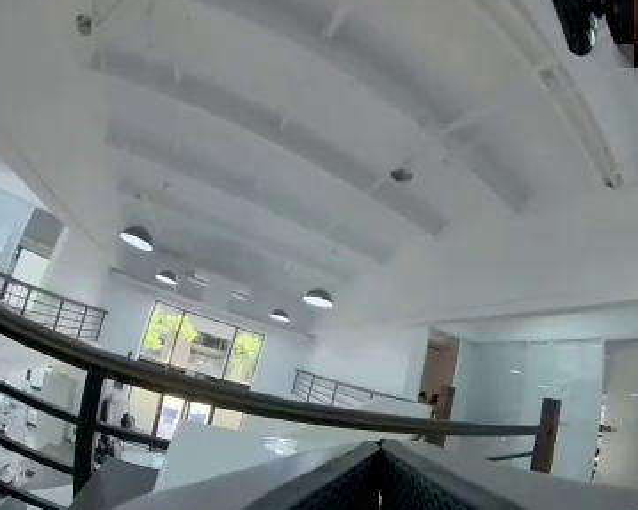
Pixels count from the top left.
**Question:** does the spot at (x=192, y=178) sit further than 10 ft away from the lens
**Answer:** Yep

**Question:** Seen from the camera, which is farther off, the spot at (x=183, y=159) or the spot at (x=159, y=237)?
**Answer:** spot at (x=159, y=237)

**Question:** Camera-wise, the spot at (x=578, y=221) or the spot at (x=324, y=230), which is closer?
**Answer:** spot at (x=578, y=221)

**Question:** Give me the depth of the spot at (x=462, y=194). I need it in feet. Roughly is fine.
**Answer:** 11

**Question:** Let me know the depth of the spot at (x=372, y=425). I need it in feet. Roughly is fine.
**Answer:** 3

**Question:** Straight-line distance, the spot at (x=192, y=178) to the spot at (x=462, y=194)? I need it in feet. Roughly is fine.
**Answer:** 13

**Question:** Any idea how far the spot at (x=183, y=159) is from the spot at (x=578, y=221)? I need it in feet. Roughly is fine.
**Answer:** 18

